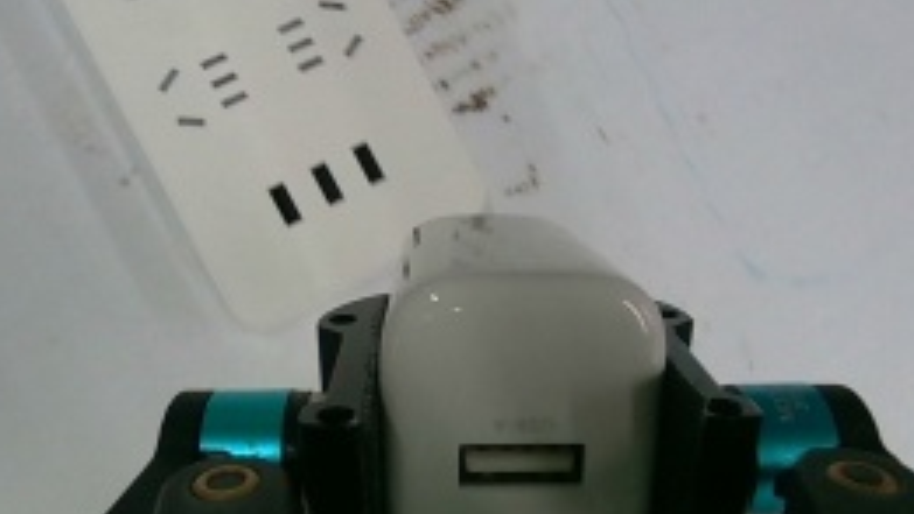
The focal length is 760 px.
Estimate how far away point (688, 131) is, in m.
0.276
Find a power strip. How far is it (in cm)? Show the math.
Position in the image: (278, 103)
Opposite edges: (141, 145), (390, 11)
Span in the image = √((390 − 141)² + (145 − 11)²) = 283 px
Real span ≈ 8.5 cm
Depth = focal length × real span ÷ span in the image = 760 × 8.5 ÷ 283 = 22.8 cm
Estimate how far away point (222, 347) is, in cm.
24.9
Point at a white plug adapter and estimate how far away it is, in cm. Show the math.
Position in the image: (523, 333)
Opposite edges: (390, 454), (649, 454)
Span in the image = 649 − 390 = 259 px
Real span ≈ 3.0 cm
Depth = focal length × real span ÷ span in the image = 760 × 3.0 ÷ 259 = 8.8 cm
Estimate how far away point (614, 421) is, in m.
0.088
